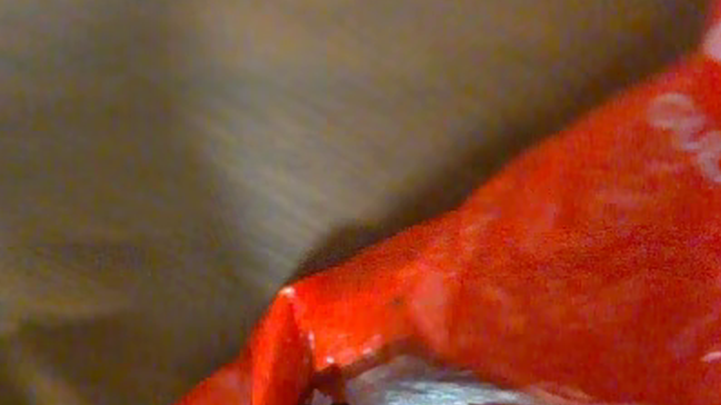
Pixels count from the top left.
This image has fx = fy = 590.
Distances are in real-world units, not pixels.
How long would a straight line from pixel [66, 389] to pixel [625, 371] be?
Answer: It's about 10.3 centimeters.
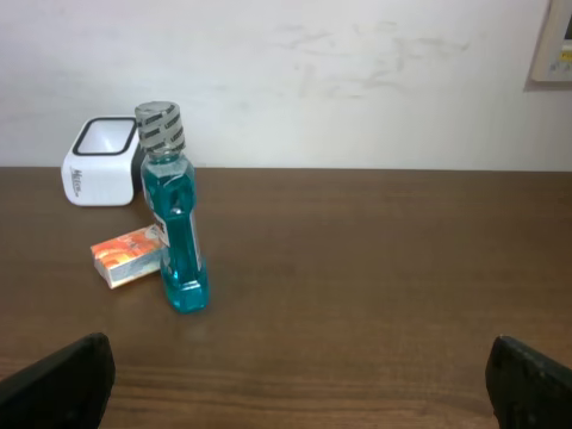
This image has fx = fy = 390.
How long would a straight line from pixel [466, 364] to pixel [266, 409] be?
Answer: It's about 15.5 centimeters.
